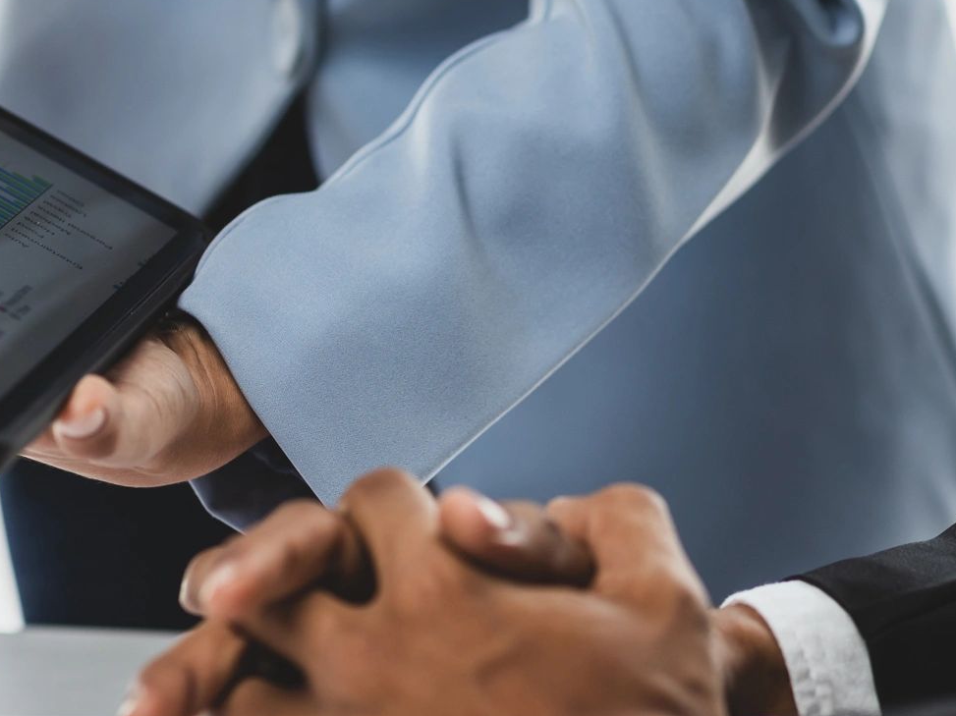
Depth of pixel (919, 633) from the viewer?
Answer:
87.5 centimeters
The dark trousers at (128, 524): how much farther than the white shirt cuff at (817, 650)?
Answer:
33.3 centimeters
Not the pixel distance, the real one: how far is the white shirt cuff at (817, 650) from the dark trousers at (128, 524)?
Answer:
39.5 centimeters
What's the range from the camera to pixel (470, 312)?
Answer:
96.7 centimeters
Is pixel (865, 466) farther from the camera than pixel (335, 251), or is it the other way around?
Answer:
pixel (865, 466)
